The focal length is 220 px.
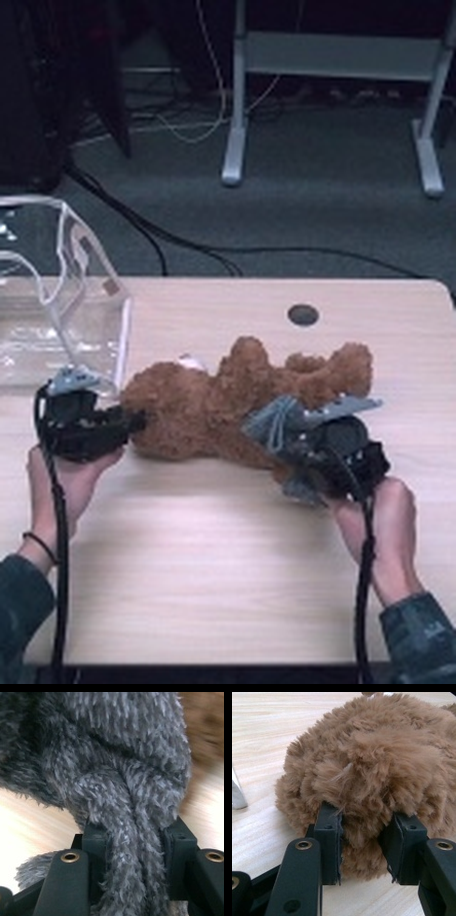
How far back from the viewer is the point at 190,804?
0.198 metres

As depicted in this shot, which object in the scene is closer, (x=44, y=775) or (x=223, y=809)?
(x=44, y=775)

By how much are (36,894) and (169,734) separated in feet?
0.228

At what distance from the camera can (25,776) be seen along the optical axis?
3.93 inches

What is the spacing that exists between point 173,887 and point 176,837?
1.8 cm

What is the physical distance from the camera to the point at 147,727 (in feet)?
0.260

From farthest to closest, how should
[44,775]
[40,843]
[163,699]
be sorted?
[40,843], [44,775], [163,699]

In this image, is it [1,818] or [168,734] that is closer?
[168,734]

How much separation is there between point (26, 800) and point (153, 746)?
0.144 m

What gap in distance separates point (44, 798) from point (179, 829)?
7.1cm

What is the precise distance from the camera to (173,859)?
7.8 cm

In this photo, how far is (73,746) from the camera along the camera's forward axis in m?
0.089

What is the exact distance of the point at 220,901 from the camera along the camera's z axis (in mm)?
54

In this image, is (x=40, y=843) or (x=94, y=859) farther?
(x=40, y=843)

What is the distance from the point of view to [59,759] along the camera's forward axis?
90mm

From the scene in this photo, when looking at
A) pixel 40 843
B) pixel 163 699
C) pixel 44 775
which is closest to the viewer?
pixel 163 699

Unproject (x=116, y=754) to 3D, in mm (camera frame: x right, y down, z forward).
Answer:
(2, -20, 90)

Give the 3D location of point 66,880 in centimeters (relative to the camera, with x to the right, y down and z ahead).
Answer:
(-1.3, 2.1, 6.2)

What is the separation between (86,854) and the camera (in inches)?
2.92

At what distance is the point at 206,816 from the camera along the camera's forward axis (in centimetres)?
19.4

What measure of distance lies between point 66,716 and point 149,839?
5.7 centimetres

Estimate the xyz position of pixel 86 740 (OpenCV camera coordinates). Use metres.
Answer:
(-0.010, -0.025, 0.088)
